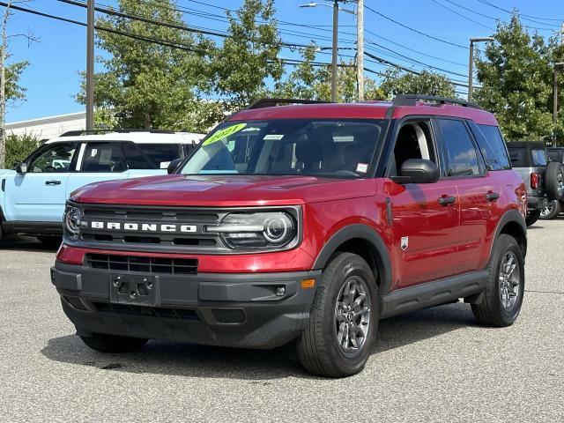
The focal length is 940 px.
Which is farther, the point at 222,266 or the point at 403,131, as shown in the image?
the point at 403,131

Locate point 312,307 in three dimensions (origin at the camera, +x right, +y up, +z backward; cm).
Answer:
(19, -61, -599)

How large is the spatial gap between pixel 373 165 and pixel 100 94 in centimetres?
4120

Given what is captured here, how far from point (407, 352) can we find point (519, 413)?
6.20 ft

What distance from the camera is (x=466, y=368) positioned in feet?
22.0

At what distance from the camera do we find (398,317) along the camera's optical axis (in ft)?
29.6

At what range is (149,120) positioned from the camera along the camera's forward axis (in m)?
47.4

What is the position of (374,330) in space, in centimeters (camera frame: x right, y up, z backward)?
(64, -83, -655)

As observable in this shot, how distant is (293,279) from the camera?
19.0ft

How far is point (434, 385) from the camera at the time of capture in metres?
6.14

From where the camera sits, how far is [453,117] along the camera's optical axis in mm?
8164

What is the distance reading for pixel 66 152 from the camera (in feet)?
51.2

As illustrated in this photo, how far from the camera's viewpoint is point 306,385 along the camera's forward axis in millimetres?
6090

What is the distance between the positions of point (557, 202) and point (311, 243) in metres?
21.1

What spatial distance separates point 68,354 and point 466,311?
13.8 feet

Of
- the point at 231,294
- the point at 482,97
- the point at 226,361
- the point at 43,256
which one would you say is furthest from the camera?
the point at 482,97

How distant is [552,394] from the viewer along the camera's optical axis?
234 inches

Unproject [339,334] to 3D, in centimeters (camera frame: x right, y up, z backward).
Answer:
(38, -81, -623)

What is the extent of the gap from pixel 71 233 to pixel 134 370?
1038 mm

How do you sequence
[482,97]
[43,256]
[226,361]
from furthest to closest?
[482,97], [43,256], [226,361]

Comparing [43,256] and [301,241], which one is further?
[43,256]

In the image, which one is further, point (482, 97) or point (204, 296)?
point (482, 97)

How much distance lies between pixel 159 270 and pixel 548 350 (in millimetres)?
3318
